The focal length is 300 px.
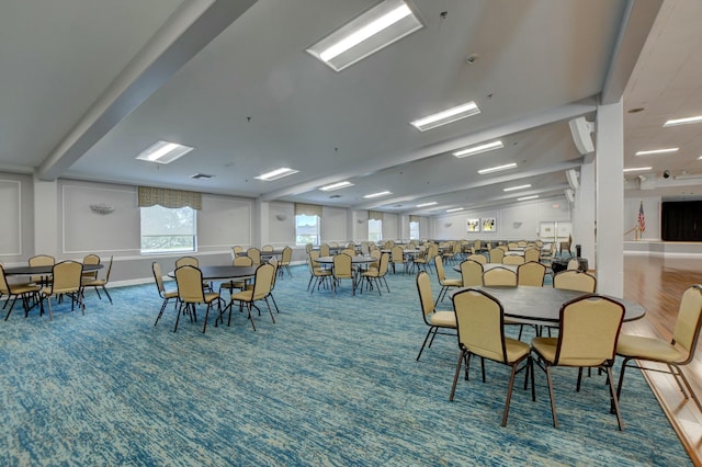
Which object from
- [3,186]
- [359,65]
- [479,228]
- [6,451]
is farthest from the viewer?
[479,228]

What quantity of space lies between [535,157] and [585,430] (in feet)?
24.6

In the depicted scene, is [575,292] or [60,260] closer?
[575,292]

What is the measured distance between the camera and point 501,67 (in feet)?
10.5

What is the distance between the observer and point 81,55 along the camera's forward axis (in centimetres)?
252

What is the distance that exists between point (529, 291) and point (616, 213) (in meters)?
2.50

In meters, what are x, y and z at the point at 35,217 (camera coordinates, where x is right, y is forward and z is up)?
(-6.19, 5.85, 0.31)

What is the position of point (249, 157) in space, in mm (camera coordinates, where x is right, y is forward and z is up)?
(-1958, 5750, 1471)

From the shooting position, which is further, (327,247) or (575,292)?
(327,247)

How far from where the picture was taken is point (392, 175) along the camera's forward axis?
8508 millimetres

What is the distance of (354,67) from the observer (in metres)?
3.00

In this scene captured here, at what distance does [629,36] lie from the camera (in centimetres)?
261

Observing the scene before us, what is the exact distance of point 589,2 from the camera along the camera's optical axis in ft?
7.77

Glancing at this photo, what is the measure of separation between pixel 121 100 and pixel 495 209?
1808 centimetres

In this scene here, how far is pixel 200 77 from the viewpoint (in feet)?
9.78

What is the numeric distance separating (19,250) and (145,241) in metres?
2.23

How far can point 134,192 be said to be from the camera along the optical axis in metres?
7.42

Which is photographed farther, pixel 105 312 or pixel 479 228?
pixel 479 228

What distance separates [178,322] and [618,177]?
622cm

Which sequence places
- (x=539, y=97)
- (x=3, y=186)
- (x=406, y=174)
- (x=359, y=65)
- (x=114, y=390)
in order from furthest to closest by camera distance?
(x=406, y=174)
(x=3, y=186)
(x=539, y=97)
(x=359, y=65)
(x=114, y=390)

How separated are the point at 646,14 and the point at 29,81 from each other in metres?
5.42

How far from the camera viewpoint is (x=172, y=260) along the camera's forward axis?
8.02m

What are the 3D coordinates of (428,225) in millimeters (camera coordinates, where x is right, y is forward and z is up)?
(5243, 20203, 558)
